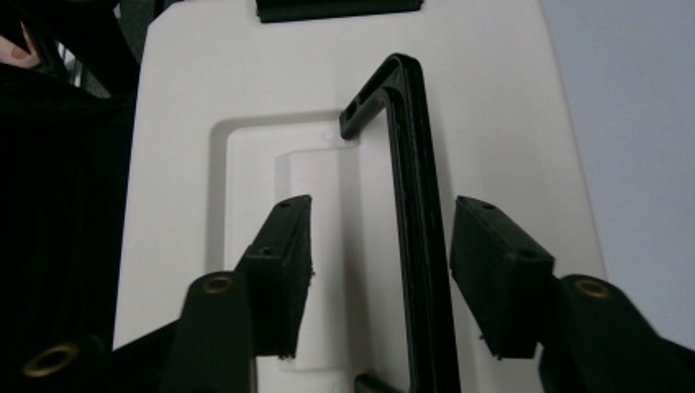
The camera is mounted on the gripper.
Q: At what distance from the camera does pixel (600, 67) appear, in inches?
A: Looks like 11.3 inches.
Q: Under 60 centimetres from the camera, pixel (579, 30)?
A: Yes
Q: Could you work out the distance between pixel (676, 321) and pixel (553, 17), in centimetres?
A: Straight line: 25.1 centimetres.
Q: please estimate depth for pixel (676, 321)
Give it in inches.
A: Maybe 9.8 inches.
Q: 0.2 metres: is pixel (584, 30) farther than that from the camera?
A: Yes
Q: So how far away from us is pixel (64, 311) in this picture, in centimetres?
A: The depth is 29.3 centimetres.
